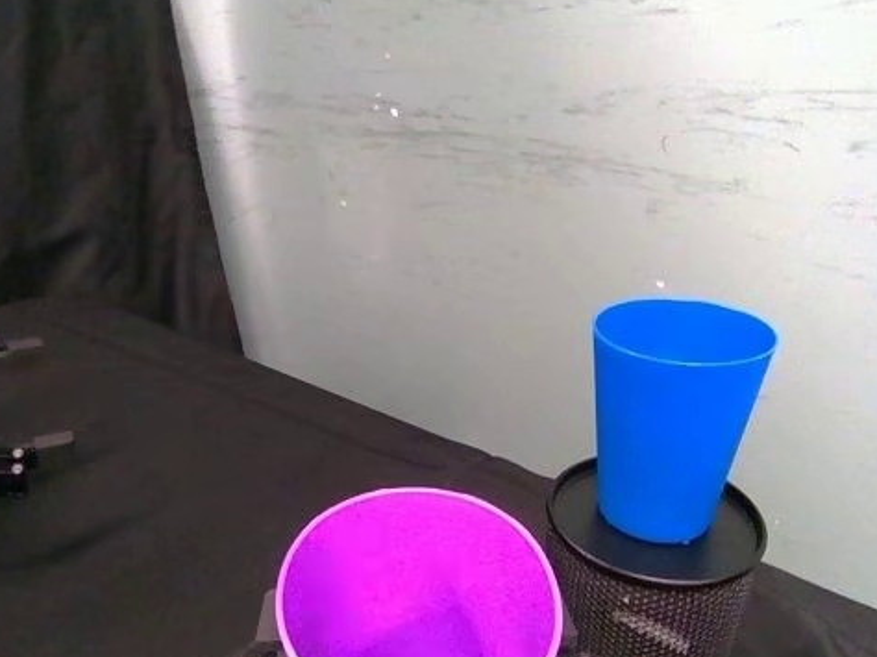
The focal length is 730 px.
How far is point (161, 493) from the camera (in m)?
0.49
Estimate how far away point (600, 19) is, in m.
0.64
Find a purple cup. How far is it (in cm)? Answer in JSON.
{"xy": [420, 604], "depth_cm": 17.1}
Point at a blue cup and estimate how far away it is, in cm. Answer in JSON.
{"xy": [676, 437], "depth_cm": 25.5}
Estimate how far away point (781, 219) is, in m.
0.60
